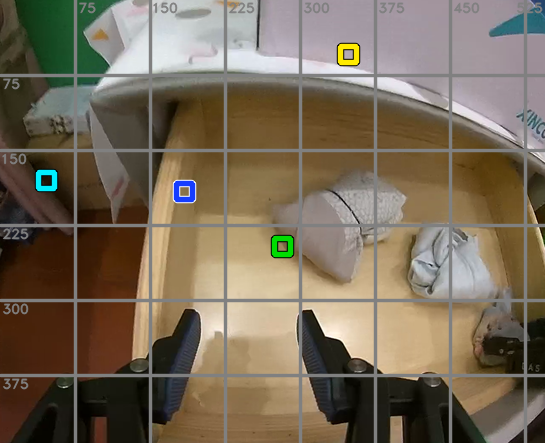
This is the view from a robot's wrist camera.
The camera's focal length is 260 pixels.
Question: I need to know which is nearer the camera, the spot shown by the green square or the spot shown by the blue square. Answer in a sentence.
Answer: The spot shown by the blue square is the nearer one.

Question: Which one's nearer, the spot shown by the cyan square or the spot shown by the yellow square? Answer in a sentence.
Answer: That would be the spot shown by the yellow square.

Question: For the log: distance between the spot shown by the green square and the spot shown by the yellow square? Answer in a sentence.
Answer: I get 16.3 centimeters.

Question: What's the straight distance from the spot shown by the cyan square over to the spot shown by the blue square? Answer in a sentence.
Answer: It comes to 50.5 centimeters.

